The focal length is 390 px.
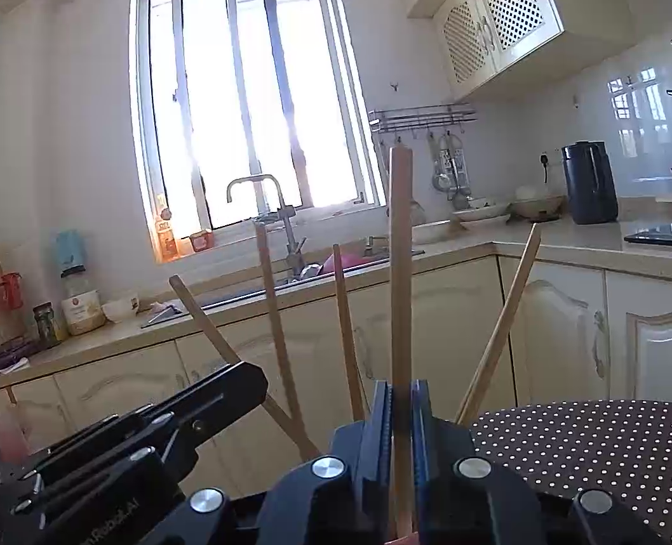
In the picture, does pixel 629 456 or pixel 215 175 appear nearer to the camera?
pixel 629 456

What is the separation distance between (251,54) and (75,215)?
95.4 centimetres

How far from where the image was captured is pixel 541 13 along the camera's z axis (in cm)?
77.8

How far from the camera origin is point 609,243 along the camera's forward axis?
23.26 inches

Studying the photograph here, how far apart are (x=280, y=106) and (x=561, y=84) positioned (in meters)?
1.096

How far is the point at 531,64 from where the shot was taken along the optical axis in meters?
0.995

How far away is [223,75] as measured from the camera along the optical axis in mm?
1442

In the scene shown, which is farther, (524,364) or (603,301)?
(524,364)

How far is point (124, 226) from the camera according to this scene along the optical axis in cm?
133.0

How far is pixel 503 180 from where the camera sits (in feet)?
4.851

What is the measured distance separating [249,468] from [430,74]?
153.9cm

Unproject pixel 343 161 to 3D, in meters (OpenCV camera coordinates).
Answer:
(0.021, -0.445, 1.530)

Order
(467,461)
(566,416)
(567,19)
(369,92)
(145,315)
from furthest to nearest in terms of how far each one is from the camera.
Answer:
(369,92)
(145,315)
(567,19)
(566,416)
(467,461)

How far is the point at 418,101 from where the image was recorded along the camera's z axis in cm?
143.6

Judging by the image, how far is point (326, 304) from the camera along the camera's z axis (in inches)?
35.75

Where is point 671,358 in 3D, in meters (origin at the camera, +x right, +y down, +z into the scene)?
(0.509, 0.130, 0.425)

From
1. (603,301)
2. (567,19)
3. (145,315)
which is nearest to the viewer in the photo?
(603,301)

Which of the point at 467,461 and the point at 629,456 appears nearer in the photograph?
the point at 467,461

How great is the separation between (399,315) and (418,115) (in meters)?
1.482

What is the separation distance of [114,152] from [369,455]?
1.592 meters

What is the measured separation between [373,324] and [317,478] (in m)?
0.862

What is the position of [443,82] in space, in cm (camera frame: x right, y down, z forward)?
(41.3, -78.9, 143.2)

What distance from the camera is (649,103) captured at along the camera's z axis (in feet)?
2.643
